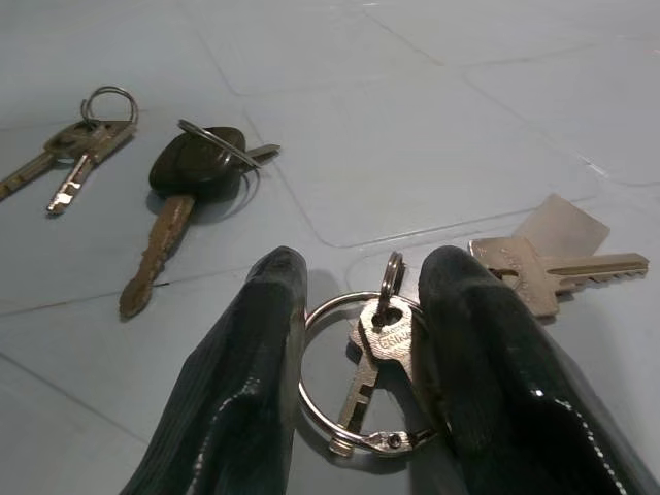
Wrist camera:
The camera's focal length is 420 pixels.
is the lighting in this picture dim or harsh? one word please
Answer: dim
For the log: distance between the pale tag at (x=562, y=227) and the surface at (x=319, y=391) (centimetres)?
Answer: 9.2 centimetres
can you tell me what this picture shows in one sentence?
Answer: two dark gripper fingers are around a key on a metal ring, with more keys scattered on a pale tiled surface.
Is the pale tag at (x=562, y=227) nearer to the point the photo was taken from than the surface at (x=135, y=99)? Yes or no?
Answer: yes
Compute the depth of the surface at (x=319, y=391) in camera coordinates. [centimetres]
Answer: 9.7 centimetres
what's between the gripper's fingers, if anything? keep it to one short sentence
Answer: there's a metal key ring with a silver key between the fingers.
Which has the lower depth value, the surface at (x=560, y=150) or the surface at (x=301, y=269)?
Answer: the surface at (x=301, y=269)
